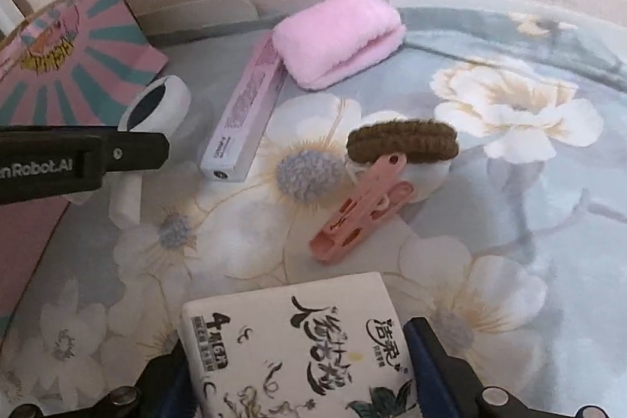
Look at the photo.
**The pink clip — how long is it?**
I make the pink clip about 5.1 cm.

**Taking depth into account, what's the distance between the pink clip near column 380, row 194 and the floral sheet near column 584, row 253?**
Close to 9.4 cm.

